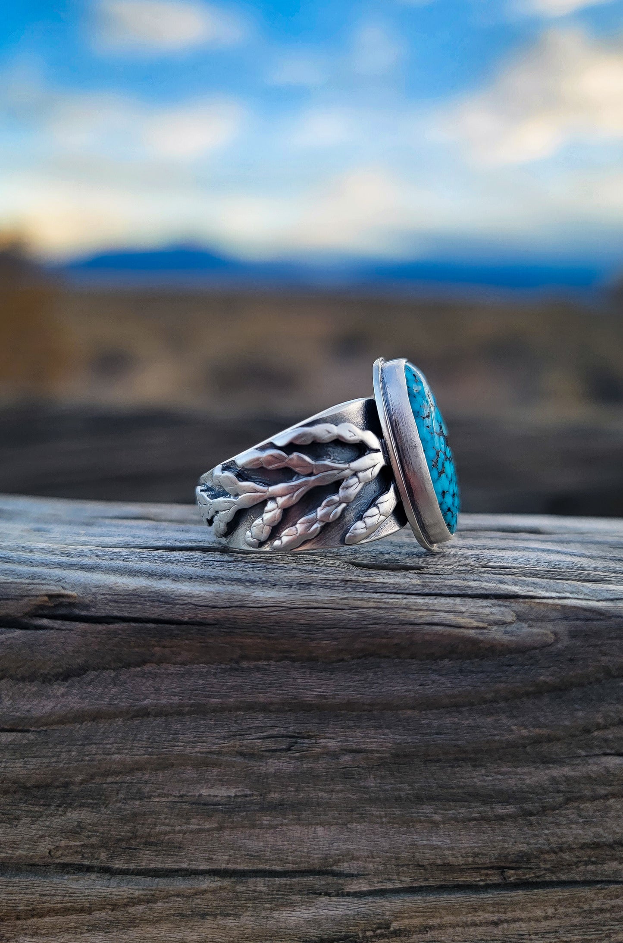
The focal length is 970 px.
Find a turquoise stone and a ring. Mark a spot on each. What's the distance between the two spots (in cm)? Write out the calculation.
Turquoise stone: at (434, 443), depth ≈ 10.9 cm
Ring: at (341, 474), depth ≈ 10.3 cm
Offset in the image plane ≈ 1.1 cm
Depth offset = 10.9 - 10.3 = 0.6 cm
Distance = √(offset in the image plane² + depth offset²) = √(1.1² + 0.6²) = 1.3 cm
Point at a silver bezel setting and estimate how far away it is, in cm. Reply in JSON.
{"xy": [407, 454], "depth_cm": 10.6}
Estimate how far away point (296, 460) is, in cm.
10.2
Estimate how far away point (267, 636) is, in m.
0.087
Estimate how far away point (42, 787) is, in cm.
8.2
